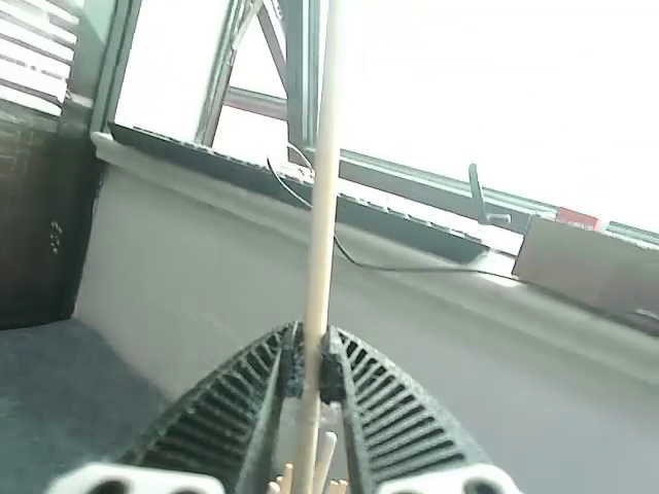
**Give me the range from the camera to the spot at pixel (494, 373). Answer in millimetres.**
372

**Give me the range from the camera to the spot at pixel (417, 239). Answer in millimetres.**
393

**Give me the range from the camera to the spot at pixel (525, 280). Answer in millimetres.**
349

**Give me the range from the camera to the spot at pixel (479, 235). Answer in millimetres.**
387

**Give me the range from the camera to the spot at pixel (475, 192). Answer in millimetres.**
701

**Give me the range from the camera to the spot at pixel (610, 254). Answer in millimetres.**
314

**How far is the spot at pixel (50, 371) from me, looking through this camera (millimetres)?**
565

